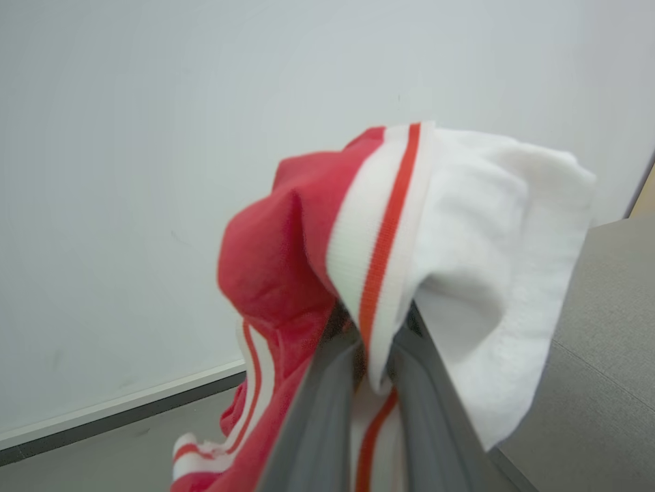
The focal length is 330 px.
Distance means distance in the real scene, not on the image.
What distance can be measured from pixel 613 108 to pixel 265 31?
110.8cm

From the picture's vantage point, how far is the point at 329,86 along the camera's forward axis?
1.865 feet

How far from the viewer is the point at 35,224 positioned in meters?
0.472

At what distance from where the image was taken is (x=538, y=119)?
0.821 meters

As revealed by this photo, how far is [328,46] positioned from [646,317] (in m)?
0.644

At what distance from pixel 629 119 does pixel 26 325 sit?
1.662 m

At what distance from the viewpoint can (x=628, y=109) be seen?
999 mm

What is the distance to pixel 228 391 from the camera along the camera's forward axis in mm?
728

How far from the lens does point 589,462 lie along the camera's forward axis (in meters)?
0.374

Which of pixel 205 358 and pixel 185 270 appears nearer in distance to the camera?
pixel 185 270

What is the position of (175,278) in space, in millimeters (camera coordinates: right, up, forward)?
(-255, -55, 588)

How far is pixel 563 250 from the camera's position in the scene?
98mm

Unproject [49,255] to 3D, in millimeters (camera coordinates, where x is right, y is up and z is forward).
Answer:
(-386, -14, 494)

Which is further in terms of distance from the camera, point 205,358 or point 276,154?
point 205,358

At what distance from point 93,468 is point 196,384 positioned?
208 millimetres

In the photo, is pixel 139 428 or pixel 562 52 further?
pixel 562 52

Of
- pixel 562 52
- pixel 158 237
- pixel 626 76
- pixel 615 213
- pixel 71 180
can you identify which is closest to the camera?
pixel 71 180

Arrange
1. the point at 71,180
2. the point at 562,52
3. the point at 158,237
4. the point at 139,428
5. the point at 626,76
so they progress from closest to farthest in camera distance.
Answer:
the point at 71,180
the point at 158,237
the point at 139,428
the point at 562,52
the point at 626,76

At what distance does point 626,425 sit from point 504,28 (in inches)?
29.50

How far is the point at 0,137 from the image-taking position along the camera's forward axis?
0.421 metres

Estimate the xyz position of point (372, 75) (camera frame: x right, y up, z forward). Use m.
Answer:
(0.081, 0.302, 0.592)

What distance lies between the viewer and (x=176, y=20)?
0.449m

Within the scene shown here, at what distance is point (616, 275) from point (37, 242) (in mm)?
898
